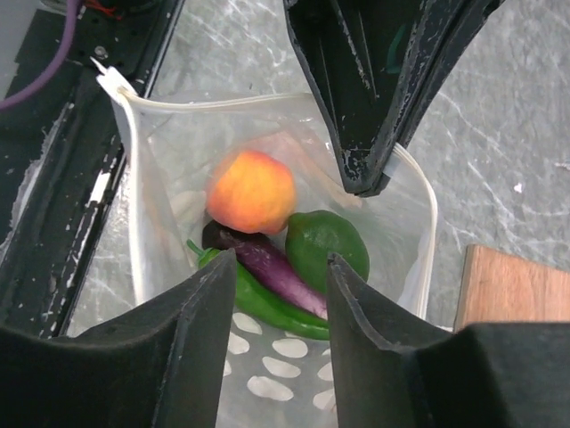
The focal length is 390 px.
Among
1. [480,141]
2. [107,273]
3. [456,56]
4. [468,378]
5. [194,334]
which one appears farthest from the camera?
[480,141]

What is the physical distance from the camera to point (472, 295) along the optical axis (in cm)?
40.1

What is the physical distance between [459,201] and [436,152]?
0.062 metres

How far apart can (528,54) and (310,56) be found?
0.484 meters

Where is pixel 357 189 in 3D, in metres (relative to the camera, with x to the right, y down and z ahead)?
(0.030, -0.010, 0.157)

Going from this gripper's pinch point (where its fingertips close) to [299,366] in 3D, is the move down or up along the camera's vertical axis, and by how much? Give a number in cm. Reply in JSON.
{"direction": "down", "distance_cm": 12.7}

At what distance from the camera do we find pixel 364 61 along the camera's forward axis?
0.146 metres

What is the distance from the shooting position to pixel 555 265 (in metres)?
0.438

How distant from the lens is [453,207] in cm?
43.3

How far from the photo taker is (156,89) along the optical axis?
41.1 centimetres

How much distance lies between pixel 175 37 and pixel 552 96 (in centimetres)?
47.5

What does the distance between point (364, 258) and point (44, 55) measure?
0.377m

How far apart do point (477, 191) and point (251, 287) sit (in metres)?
0.291

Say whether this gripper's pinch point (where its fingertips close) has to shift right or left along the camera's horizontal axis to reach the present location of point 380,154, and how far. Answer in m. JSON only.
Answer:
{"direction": "right", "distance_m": 0.039}

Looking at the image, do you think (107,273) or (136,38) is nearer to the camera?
(107,273)

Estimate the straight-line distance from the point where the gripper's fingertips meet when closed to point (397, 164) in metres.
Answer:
0.061

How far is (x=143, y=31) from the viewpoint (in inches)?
16.26

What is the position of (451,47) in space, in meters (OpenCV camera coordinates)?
(0.060, -0.059, 0.136)

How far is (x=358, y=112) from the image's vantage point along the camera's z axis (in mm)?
152

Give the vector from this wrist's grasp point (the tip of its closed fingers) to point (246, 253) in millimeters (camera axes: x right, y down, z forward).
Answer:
(-31, 16, 188)

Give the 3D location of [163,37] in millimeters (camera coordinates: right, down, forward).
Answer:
(-132, -191, 421)

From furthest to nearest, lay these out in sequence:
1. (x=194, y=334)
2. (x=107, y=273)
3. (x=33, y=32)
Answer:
(x=33, y=32)
(x=107, y=273)
(x=194, y=334)

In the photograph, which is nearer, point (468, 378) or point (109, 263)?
point (468, 378)

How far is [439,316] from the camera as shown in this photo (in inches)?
15.90

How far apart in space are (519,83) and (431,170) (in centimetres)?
18.4

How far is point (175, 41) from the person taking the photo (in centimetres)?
42.6

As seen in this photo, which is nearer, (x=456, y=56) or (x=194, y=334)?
(x=194, y=334)
